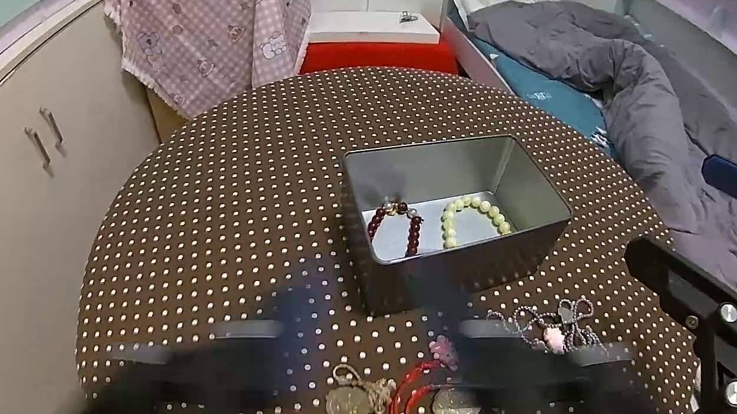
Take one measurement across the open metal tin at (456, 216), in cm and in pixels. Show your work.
True size ≈ 11.2 cm
Opposite edges: (445, 139), (468, 293)
Size in pixels = √((468 - 445)² + (293 - 139)²) = 156 px
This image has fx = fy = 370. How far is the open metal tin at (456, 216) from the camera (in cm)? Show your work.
Distance from the camera = focal length · true size / size in pixels = 370 · 11.2 / 156 = 26.6 cm
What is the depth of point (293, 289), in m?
0.240
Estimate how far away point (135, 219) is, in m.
0.267
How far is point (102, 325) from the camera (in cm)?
19.1
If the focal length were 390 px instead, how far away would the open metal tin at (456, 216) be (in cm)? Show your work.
Distance from the camera = focal length · true size / size in pixels = 390 · 11.2 / 156 = 28.0 cm
